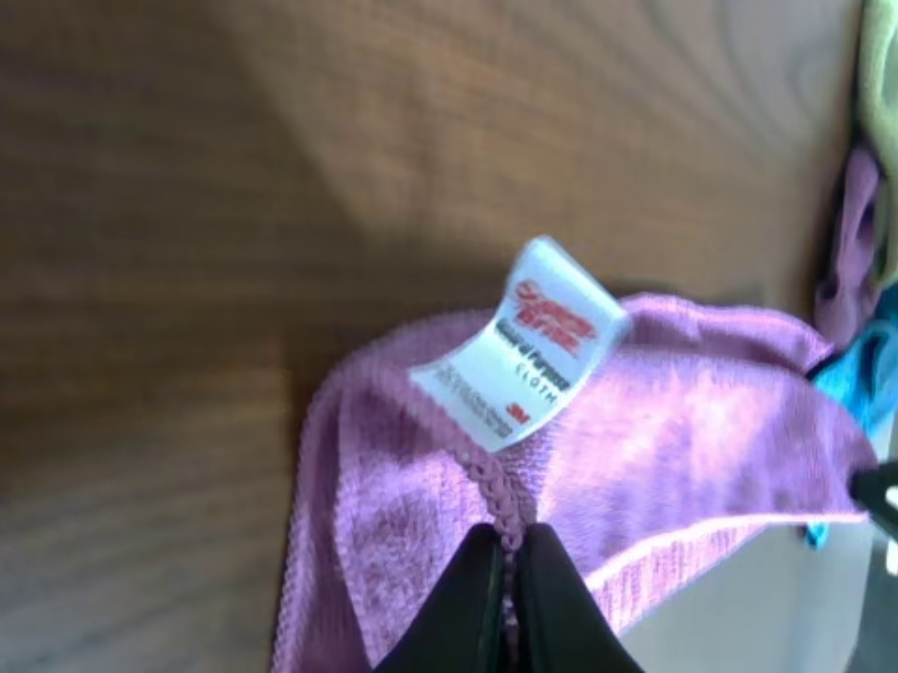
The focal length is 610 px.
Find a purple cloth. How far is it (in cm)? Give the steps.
Pixel: (848, 292)
Endpoints: (835, 346), (878, 166)
Size in pixels = √((878 - 835)² + (346 - 166)²) = 185 px
Real size ≈ 13.2 cm
Depth = focal length × real size / size in pixels = 610 × 13.2 / 185 = 43.5 cm
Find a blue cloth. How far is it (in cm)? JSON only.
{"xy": [885, 363], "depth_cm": 49.0}
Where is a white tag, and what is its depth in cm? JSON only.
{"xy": [507, 380], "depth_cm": 11.5}
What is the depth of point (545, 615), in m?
0.064
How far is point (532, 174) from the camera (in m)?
0.163
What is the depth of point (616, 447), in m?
0.196
